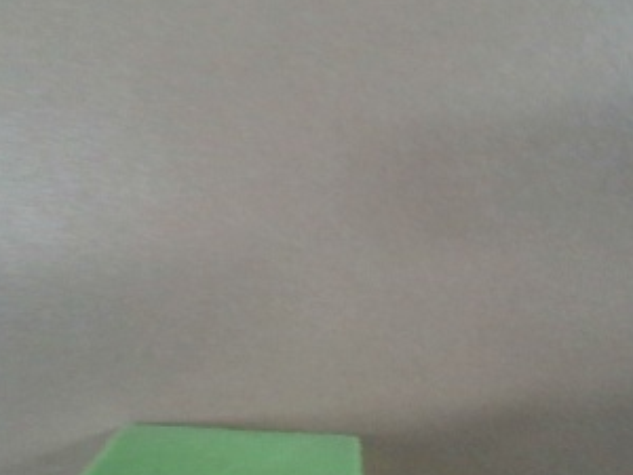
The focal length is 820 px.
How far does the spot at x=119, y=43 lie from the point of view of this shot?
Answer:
approx. 20.0 cm
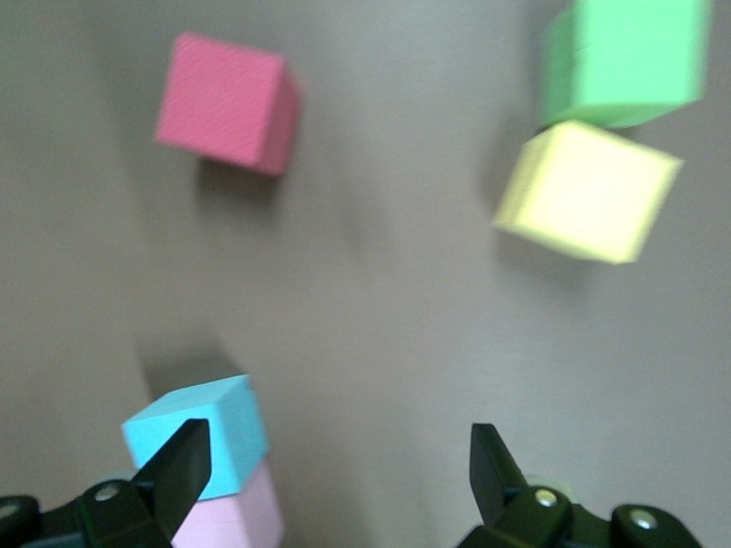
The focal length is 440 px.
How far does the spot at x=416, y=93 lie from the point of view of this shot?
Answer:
approx. 29.7 cm
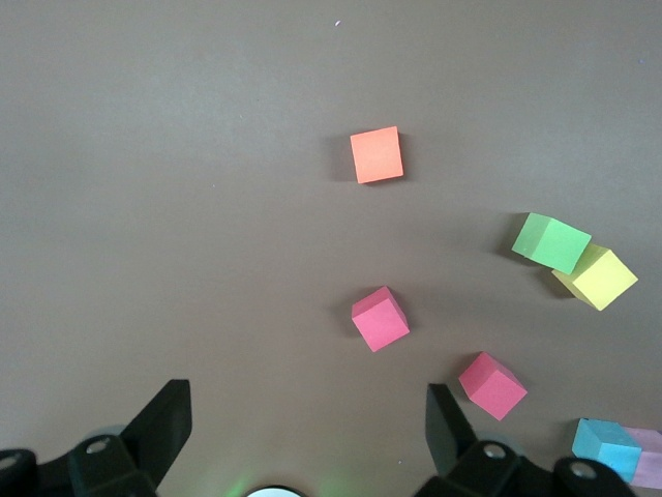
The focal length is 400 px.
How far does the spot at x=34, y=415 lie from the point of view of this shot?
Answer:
approx. 69.1 cm
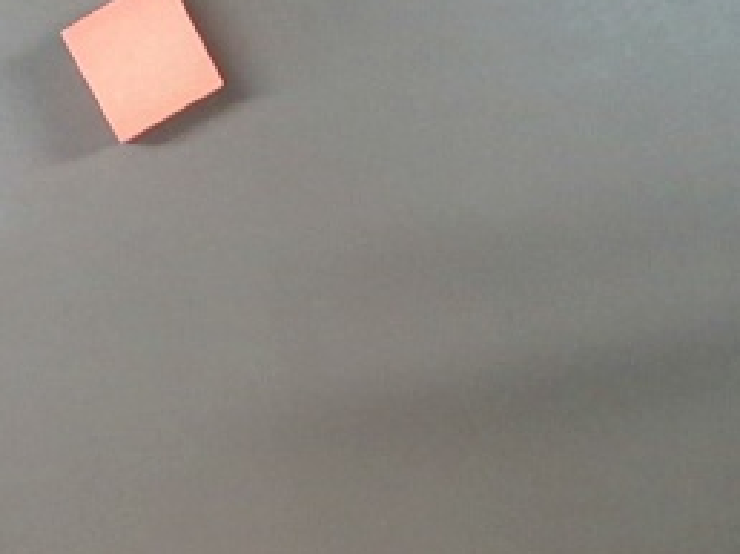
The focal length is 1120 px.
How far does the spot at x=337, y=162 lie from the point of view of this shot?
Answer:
approx. 62.8 cm
